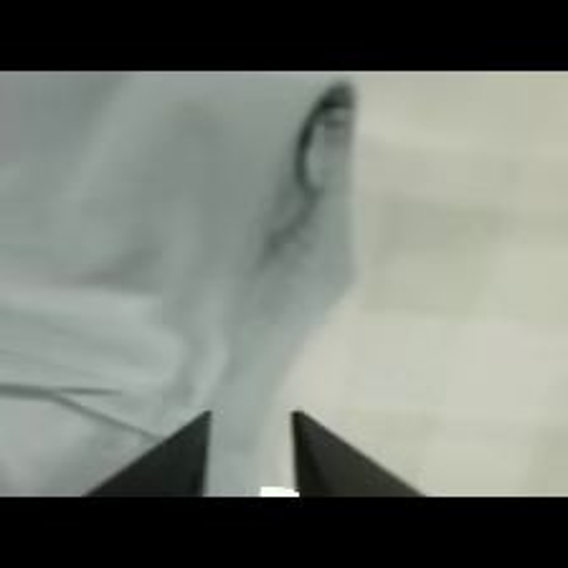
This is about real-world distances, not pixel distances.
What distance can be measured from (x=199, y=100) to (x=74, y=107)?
0.124 feet

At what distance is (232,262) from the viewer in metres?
0.20

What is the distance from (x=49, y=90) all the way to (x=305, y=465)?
0.14 metres

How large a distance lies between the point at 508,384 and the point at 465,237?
66 millimetres

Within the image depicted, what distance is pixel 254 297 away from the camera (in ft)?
0.68

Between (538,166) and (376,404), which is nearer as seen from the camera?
(538,166)

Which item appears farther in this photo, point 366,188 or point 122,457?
point 122,457

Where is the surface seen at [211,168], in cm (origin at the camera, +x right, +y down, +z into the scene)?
(-1.1, -4.8, 18.7)

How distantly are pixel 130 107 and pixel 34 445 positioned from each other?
13.5 cm

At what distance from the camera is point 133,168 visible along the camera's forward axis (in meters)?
0.19

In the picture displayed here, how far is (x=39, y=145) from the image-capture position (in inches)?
7.16

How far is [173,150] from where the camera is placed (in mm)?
184

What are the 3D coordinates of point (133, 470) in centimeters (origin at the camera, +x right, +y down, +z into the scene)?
(-2.8, 3.8, 14.5)

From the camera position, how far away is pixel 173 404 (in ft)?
0.74

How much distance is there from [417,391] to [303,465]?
0.235 feet

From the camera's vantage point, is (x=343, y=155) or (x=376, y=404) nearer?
(x=343, y=155)

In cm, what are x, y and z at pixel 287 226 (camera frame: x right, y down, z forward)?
(1.4, -3.1, 19.6)

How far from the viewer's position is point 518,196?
0.19 metres

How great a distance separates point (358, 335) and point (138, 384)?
0.278ft

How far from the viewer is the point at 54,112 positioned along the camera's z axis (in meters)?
0.18

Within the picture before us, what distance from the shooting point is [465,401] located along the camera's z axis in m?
0.23
